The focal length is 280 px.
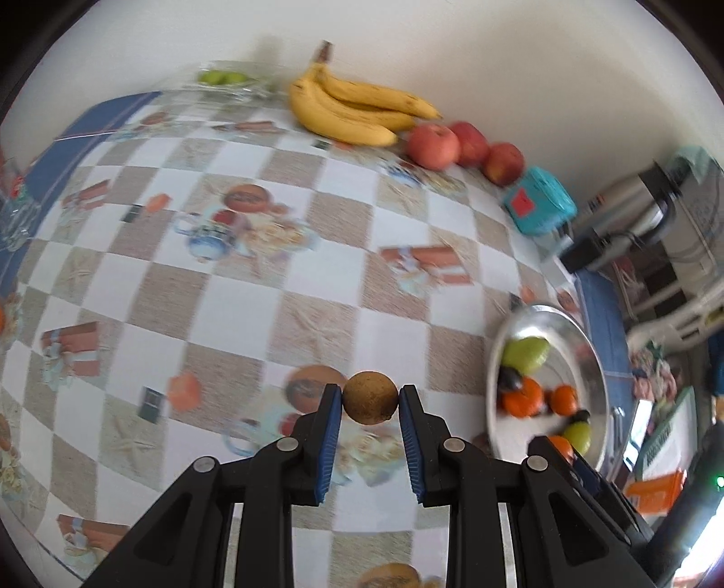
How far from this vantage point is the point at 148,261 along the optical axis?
0.19 metres

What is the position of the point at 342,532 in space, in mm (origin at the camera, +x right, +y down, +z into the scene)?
(-18, 160, 162)

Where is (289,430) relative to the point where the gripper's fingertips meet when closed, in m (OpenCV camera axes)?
(-0.055, 0.046, 0.053)

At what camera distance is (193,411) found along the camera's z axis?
0.17 meters

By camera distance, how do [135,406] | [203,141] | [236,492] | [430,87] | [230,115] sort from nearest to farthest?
[236,492], [135,406], [203,141], [230,115], [430,87]

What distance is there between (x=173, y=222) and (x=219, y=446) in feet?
0.69

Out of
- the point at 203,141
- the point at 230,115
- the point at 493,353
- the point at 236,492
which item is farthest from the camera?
the point at 230,115

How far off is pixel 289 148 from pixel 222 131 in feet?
0.35

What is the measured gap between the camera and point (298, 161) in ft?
0.92

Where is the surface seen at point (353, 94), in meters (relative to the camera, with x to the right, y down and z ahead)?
(-0.019, -0.317, 0.299)

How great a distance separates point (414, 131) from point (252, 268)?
0.926 ft

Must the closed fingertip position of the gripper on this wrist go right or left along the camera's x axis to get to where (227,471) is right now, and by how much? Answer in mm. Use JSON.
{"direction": "left", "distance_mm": 43}

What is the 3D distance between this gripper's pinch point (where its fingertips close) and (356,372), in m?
0.09

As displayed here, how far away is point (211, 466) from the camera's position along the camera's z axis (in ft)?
0.21

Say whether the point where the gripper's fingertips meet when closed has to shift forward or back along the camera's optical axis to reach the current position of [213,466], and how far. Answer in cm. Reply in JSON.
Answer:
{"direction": "back", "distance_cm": 6.6}

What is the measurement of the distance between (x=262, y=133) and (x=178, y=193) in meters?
0.14

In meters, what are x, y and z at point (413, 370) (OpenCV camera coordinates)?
(0.039, 0.044, 0.230)

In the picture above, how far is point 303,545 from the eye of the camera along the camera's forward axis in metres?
0.15

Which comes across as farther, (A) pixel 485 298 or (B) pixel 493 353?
(A) pixel 485 298

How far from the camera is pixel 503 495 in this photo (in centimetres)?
6.4

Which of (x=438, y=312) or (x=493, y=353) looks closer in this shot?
(x=493, y=353)

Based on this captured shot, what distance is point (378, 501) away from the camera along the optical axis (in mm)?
180

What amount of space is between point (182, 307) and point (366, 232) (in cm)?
18.6

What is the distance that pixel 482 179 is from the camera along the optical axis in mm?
389

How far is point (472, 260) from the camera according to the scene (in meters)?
0.30

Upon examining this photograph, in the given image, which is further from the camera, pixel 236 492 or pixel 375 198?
pixel 375 198

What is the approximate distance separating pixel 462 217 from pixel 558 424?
284 millimetres
